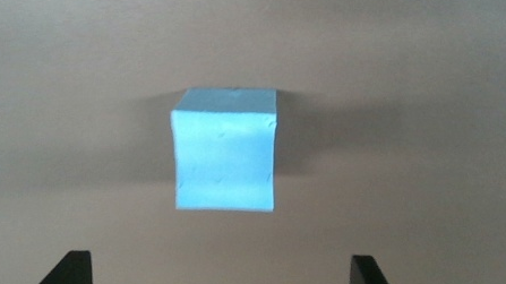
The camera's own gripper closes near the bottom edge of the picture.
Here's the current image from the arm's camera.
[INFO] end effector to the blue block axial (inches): 4
